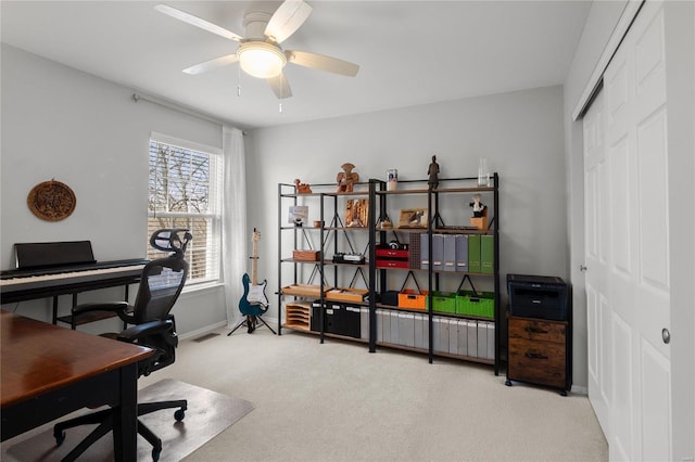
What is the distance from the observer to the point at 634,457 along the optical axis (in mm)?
1336

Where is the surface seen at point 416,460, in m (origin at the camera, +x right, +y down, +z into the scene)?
(0.38, 1.28, 1.83)

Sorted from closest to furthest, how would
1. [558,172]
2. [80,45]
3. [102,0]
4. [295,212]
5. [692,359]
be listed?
[692,359] < [102,0] < [80,45] < [558,172] < [295,212]

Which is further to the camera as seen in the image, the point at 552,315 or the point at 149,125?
the point at 149,125

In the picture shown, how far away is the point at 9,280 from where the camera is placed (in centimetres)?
220

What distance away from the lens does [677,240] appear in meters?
0.95

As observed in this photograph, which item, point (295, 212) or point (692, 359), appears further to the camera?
point (295, 212)

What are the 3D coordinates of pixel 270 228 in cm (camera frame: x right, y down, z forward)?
(-105, -4, 449)

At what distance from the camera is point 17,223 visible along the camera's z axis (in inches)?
99.3

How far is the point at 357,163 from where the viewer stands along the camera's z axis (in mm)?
3980

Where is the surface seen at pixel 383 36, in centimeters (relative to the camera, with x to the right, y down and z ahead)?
(25, -136, 230)

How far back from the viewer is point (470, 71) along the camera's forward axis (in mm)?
2818

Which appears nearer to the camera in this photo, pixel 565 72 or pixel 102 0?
pixel 102 0

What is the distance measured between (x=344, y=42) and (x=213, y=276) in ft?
10.5

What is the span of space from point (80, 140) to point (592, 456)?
4.38 metres

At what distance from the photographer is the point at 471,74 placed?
2881 millimetres

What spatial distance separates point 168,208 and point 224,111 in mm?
1306

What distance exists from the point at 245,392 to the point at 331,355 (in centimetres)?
101

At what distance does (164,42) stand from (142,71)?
2.07ft

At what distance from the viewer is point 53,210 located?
2.71m

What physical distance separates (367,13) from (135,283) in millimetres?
2852

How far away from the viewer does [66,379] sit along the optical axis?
3.60 feet

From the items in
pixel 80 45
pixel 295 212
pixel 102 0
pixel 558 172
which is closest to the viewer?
pixel 102 0
